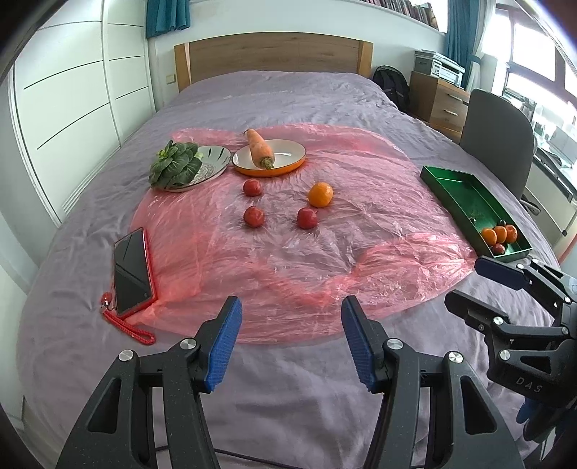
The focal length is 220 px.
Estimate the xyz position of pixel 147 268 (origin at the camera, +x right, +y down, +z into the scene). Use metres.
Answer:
(-0.210, 0.037, 0.278)

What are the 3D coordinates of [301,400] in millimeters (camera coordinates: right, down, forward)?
(12, 154, 176)

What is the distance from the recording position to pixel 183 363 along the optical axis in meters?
0.064

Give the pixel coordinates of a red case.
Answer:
[131, 266]

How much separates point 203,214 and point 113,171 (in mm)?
450

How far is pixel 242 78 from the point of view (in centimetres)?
110.9

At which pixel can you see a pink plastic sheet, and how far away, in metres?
(361, 231), 0.328 metres

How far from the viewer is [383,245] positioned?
0.304m

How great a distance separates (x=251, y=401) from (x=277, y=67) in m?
1.855

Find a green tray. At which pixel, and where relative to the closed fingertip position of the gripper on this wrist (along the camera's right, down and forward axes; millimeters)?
(458,188), offset (461, -185, 330)

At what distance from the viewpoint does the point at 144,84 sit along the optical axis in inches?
43.73

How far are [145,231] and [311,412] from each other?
0.364 meters

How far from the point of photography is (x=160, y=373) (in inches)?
2.39

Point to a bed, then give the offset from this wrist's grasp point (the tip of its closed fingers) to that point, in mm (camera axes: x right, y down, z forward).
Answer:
(289, 94), offset (-1, -831, 863)

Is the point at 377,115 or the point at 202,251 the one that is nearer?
the point at 202,251

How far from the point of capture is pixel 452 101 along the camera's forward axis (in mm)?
1185

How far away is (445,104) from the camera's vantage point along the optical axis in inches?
47.93

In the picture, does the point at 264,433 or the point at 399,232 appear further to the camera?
the point at 399,232

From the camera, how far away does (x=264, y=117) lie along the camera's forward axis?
69.4cm

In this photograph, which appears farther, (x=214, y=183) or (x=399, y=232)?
(x=214, y=183)

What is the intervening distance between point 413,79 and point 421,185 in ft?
5.923
